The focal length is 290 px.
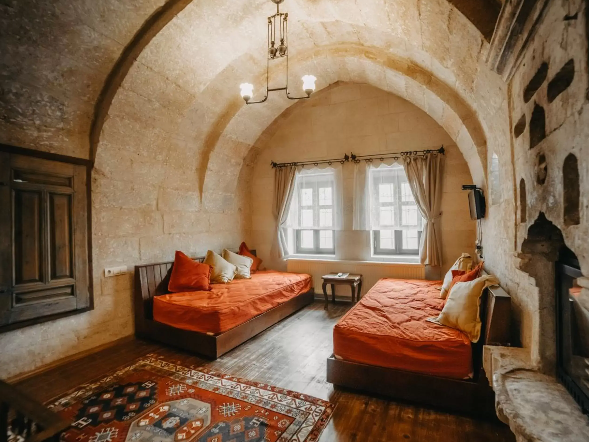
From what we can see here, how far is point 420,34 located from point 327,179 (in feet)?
10.0

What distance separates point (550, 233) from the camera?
4.86 ft

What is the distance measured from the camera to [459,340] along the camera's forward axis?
6.84 ft

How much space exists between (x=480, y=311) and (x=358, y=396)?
3.87 feet

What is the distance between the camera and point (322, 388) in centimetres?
239

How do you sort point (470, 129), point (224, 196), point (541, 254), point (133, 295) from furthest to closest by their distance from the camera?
1. point (224, 196)
2. point (133, 295)
3. point (470, 129)
4. point (541, 254)

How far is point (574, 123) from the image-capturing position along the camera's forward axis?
931 millimetres

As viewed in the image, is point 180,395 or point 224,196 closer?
point 180,395

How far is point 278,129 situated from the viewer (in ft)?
18.2

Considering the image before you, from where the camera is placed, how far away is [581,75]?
87cm

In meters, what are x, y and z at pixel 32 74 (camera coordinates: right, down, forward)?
(-2.32, -1.30, 2.66)

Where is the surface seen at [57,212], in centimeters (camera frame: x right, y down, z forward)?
(-234, -9, 298)

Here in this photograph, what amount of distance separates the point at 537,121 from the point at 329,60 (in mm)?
3270

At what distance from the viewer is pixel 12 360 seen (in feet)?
8.93

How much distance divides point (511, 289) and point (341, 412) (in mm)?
1652

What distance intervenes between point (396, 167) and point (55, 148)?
14.6 feet

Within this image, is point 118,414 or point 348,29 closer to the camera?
point 118,414

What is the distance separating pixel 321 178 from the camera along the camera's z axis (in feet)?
17.3

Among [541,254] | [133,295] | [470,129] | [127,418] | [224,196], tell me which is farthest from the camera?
[224,196]

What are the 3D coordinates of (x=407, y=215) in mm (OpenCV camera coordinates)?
(1838, -87, 4635)

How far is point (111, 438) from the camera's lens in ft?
6.33

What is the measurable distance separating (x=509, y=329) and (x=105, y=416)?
9.67 feet

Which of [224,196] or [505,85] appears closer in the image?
[505,85]
